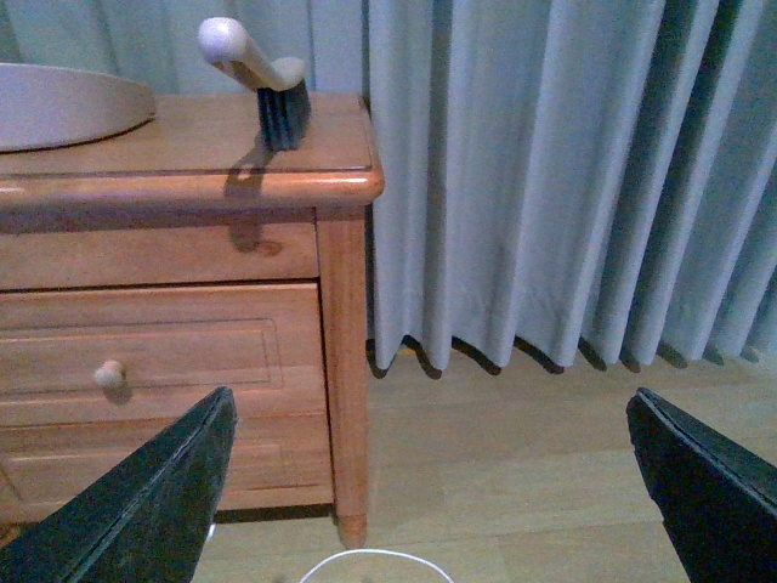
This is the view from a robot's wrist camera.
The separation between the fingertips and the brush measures 410 mm.
